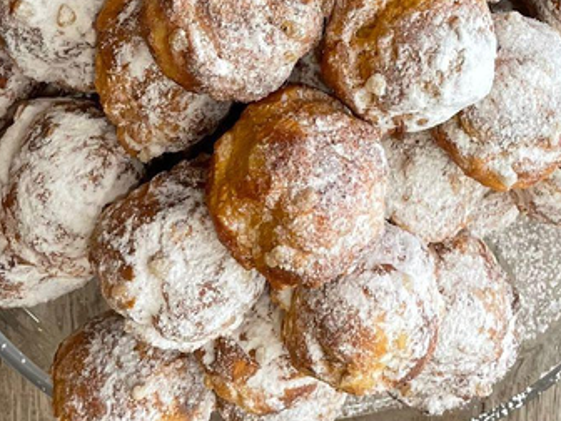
> To pick up the golden fried pastry at <298, 187>, how wide is it across? I need it in cm.
5.5 cm
> What's the range from the camera to the golden fried pastry at <298, 187>? I need it in cm.
52.6 cm
